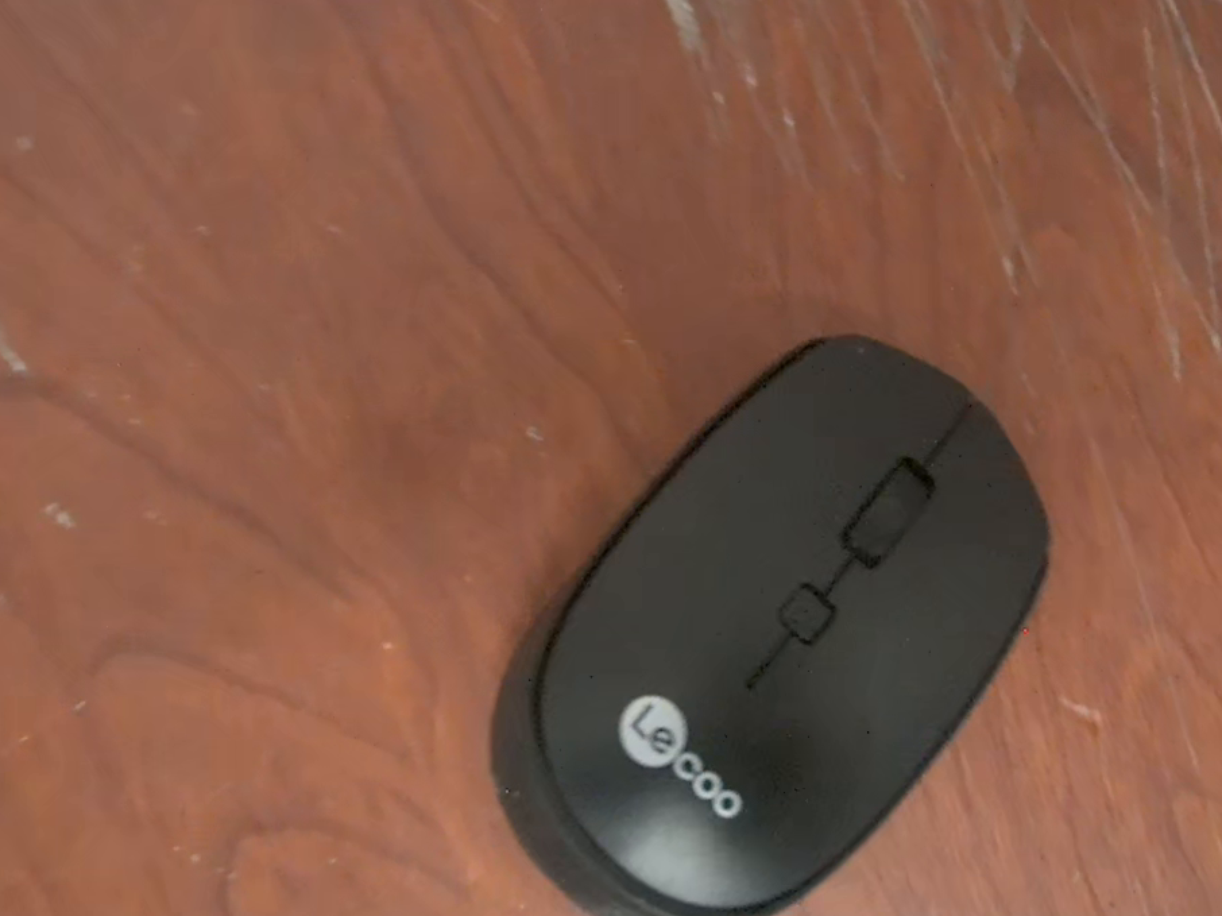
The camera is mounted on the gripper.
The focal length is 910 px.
Quick one: is the black mouse seen at (768, 650) under 10 centimetres wide? Yes or no?
Yes.
Give me the longest visible dimension of the black mouse seen at (768, 650). Spell it out.
Ten centimetres.
